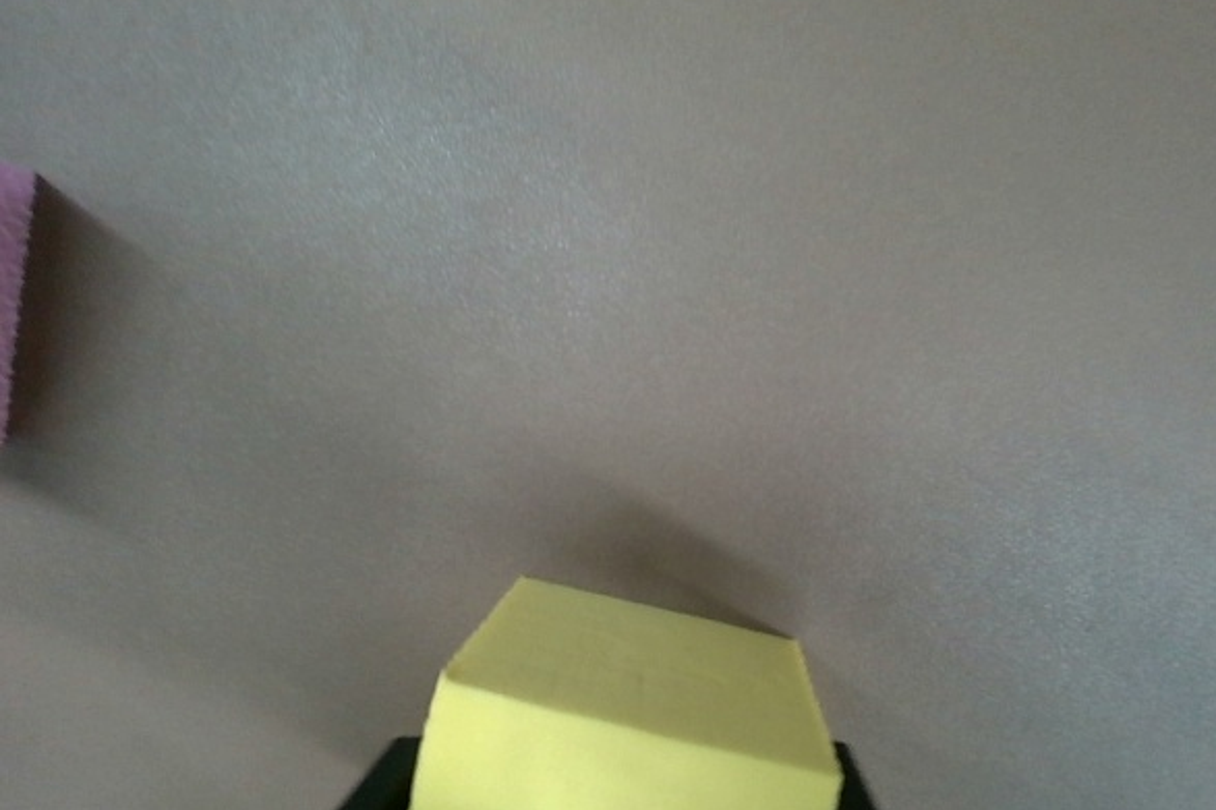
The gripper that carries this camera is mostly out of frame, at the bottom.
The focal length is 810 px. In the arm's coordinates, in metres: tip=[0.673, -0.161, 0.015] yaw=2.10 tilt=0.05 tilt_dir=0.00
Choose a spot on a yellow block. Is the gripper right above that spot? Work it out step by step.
Yellow block: at (612, 786)
Spot straight below the gripper: (619, 799)
Gap right in the picture: about 0.003 m
Gap up in the picture: about 0.025 m
Picture right, in the arm's axes = (cos(yaw), sin(yaw)) = (cos(2.10), sin(2.10)) = (-0.505, 0.863)
Picture up, in the arm's axes = (-sin(yaw), cos(yaw)) = (-0.863, -0.505)
Move = gap right * picture right + gap up * picture up = 0.003 * (-0.505, 0.863) + 0.025 * (-0.863, -0.505) = (-0.023, -0.010) m
Goal = tip + move = (0.673, -0.161) + (-0.023, -0.010) = (0.650, -0.171) m
Distance to move = sqrt((-0.023)^2 + (-0.010)^2) = 0.025 m
Lined up (within 0.02 m)? 0.025 >= 0.02, so no
